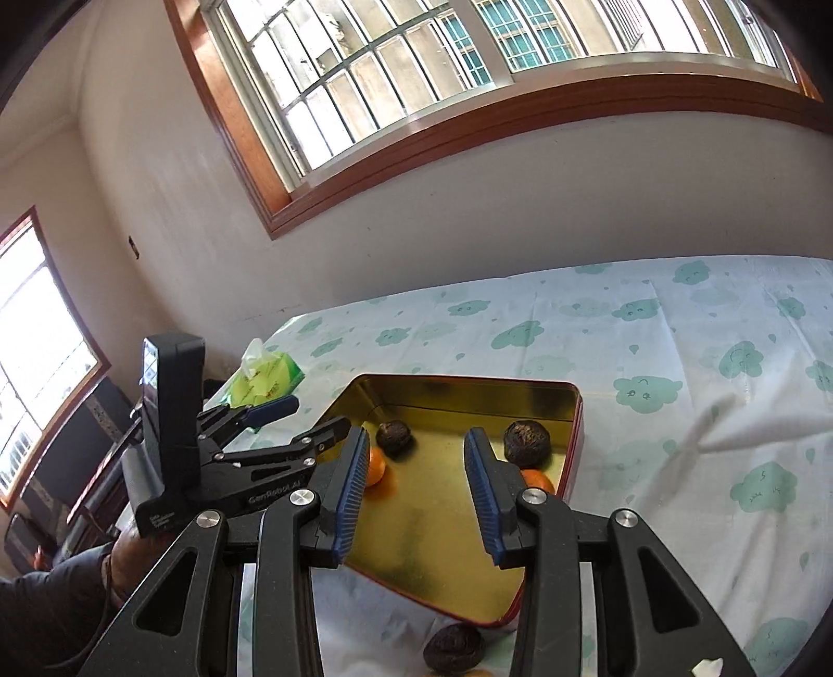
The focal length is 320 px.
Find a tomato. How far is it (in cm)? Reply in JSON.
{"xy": [377, 466], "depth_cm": 27.3}
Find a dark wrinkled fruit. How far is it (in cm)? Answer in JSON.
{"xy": [527, 447], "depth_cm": 22.2}
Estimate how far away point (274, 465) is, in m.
0.175
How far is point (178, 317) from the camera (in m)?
1.953
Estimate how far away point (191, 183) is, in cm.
89.8
